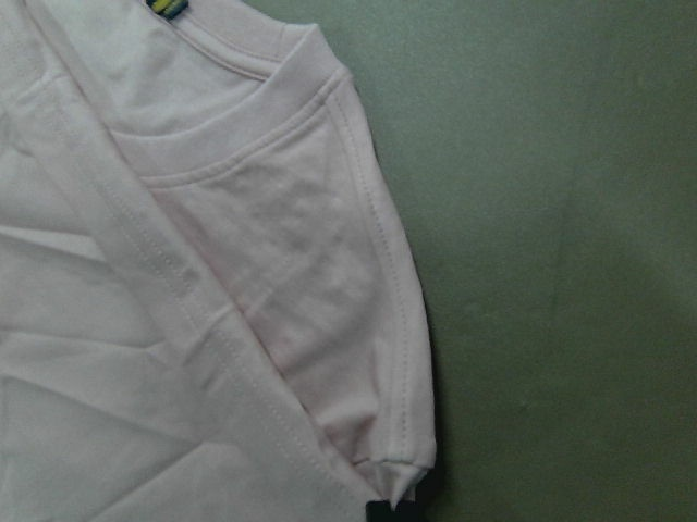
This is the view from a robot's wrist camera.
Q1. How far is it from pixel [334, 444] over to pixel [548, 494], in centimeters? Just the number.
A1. 7

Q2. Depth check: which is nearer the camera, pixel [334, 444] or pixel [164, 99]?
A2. pixel [334, 444]

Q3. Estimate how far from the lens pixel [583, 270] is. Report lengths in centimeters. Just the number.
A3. 16

